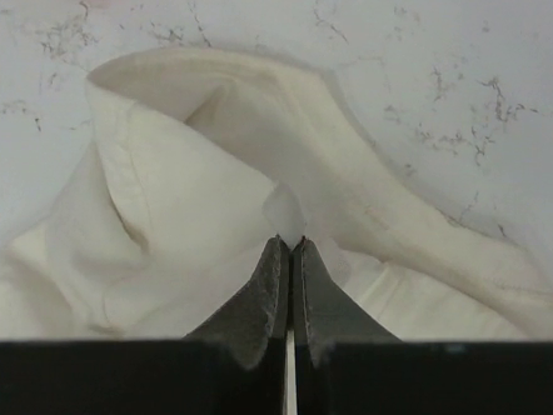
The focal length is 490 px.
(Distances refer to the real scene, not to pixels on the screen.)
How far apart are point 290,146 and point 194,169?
0.230 feet

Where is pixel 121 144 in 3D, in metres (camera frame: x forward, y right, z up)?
(0.222, -0.069, 0.029)

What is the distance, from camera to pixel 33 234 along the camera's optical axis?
282 mm

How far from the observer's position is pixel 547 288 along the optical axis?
227mm

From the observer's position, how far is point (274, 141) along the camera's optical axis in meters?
0.269

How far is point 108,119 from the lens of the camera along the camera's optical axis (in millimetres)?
220

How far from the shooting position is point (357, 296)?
230mm

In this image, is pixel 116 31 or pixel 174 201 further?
pixel 116 31

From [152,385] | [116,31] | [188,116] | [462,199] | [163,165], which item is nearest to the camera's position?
[152,385]

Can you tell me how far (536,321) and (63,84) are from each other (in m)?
0.299

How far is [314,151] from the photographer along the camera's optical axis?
263 mm

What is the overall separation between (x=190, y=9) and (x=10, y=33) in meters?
0.126

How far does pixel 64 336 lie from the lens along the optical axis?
26.1 centimetres

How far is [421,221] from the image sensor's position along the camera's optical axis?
9.65 inches

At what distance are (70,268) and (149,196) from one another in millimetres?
62

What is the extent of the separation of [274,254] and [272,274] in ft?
0.055

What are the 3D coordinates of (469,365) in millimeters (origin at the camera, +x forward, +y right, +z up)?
(33, 13, -11)

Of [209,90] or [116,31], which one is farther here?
[116,31]

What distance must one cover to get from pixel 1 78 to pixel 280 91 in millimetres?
188

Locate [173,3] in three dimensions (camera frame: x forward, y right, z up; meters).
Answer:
(0.298, -0.064, 0.126)

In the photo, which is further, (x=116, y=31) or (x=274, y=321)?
(x=116, y=31)

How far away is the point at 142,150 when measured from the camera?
0.220m

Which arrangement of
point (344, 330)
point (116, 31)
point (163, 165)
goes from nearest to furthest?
point (344, 330) < point (163, 165) < point (116, 31)
